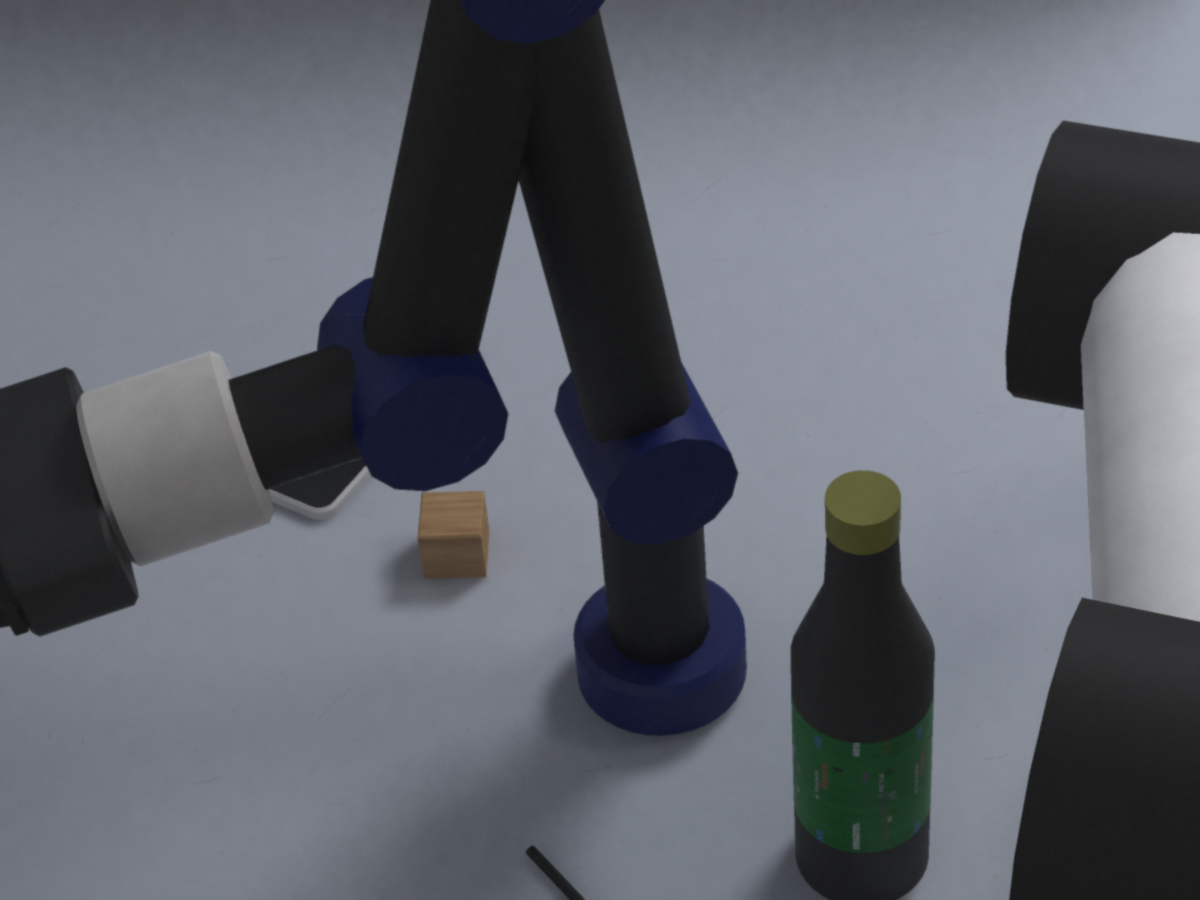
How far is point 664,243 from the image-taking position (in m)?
1.602

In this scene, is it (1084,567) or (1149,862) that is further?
(1084,567)

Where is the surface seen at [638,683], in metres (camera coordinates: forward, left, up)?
(1.335, -0.018, -0.108)

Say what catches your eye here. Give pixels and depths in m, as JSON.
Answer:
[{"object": "block", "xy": [453, 534], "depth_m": 1.414}]

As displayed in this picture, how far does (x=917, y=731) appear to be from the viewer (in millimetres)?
1209

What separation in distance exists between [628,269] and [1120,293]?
0.710 ft

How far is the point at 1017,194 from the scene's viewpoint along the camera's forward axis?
1612 mm

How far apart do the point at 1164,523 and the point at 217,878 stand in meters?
0.565

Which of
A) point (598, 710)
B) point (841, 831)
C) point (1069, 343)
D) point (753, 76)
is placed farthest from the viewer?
point (753, 76)

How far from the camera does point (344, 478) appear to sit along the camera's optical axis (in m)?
1.478

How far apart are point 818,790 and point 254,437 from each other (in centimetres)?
28.7

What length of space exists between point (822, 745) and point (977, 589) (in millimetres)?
225

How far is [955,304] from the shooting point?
155.3cm

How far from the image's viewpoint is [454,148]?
1.091 m

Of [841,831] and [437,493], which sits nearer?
[841,831]

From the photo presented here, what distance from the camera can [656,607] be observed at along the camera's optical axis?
1.314 meters

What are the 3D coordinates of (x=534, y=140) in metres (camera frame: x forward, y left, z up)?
(1.113, 0.025, 0.119)

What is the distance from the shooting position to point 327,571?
1444mm
